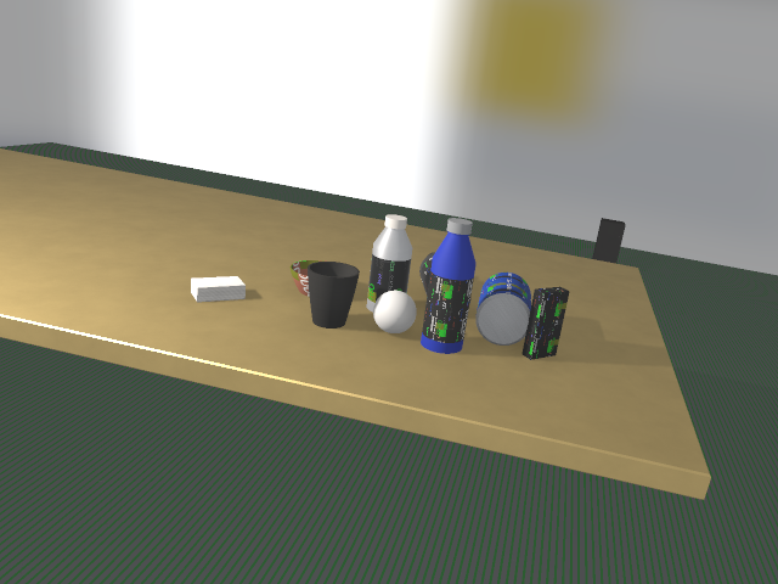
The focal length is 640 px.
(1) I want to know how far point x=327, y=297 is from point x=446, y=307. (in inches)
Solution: 6.0 in
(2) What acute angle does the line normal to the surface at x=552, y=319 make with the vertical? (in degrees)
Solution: 90 deg
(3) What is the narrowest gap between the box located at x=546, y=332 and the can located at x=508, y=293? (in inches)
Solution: 0.4 in
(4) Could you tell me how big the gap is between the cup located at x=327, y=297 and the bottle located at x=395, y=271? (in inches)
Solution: 1.7 in
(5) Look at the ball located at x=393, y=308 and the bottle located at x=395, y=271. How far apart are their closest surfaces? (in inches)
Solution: 1.2 in
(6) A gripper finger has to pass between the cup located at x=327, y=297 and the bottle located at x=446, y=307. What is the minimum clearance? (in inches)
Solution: 3.7 in
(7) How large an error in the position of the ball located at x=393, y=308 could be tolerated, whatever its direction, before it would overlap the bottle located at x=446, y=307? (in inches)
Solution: 0.5 in
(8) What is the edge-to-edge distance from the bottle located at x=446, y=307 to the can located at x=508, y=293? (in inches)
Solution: 0.9 in
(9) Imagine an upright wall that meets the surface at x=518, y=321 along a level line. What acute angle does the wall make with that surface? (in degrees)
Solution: 0 deg
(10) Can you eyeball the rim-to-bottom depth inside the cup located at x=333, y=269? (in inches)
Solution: 2.7 in
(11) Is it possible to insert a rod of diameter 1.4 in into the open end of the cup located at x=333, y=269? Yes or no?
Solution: yes
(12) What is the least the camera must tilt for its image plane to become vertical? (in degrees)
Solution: 19 deg
